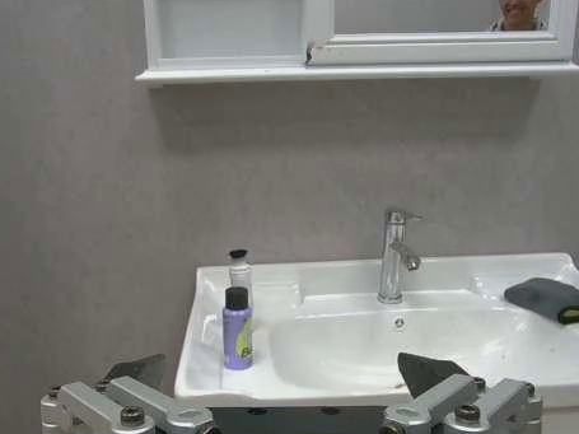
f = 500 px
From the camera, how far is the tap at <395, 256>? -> Roughly 101.9 centimeters from the viewpoint.
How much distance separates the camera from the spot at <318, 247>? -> 108.0 centimeters, roughly.
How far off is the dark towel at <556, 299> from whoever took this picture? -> I'd say 94.8 centimeters.
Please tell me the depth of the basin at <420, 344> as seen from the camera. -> 98.5 centimeters or so.
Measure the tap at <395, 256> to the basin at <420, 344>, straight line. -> Estimated: 17.9 centimeters.
